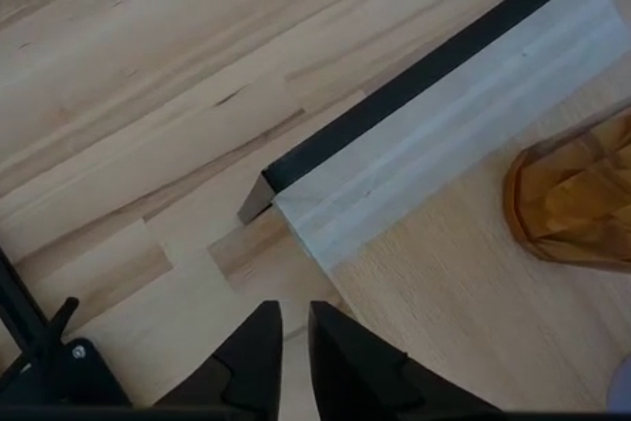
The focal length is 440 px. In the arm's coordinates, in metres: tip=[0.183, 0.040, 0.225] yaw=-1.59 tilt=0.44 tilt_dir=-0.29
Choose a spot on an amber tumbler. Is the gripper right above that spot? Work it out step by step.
Amber tumbler: pixel (596, 184)
Where the gripper would land: (230, 294)
Error right in the image ~ 0.117 m
Error up in the image ~ 0.046 m
Image right, in the arm's axes = (cos(yaw), sin(yaw)) = (cos(-1.59), sin(-1.59)) = (-0.019, -1.000)
Image up, in the arm's axes = (-sin(yaw), cos(yaw)) = (1.000, -0.019)
Move = error right * image right + error up * image up = 0.117 * (-0.019, -1.000) + 0.046 * (1.000, -0.019) = (0.044, -0.118) m
Goal = tip + move = (0.183, 0.040) + (0.044, -0.118) = (0.227, -0.078) m
Length of the move = sqrt(0.044**2 + (-0.118)**2) = 0.126 m
Lined up (within 0.02 m)? 0.126 >= 0.02, so no
